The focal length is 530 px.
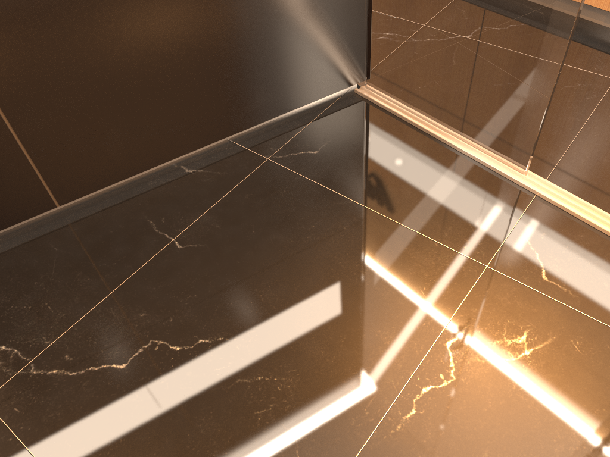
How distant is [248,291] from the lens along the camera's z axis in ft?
5.96

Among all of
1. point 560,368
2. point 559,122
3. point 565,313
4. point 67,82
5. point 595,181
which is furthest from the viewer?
point 559,122

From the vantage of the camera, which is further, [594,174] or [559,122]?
[559,122]

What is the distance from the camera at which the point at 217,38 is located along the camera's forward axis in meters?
1.97

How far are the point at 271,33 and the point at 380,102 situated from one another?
2.07 ft

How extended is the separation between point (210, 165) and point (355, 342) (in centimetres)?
103

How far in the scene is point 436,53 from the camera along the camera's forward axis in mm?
2073

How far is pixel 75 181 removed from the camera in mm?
2047

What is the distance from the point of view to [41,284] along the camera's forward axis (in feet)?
6.23

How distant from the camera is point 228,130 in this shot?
227cm

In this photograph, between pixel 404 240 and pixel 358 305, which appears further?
pixel 404 240

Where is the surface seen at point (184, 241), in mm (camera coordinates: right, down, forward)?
(-454, 50, 1987)

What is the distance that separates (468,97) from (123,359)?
158cm

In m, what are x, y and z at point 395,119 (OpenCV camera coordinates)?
(0.41, -0.49, 2.38)

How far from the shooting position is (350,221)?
1996 mm

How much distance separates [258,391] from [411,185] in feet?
3.30

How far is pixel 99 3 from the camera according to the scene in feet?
5.53

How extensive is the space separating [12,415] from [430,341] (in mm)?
1284

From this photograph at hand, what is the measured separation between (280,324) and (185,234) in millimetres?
555

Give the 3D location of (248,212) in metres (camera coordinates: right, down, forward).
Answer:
(-0.22, -0.06, 2.07)

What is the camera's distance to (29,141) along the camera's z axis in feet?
6.08

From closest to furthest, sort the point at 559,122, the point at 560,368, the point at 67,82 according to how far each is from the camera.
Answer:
the point at 560,368 < the point at 67,82 < the point at 559,122

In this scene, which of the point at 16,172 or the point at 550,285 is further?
the point at 16,172
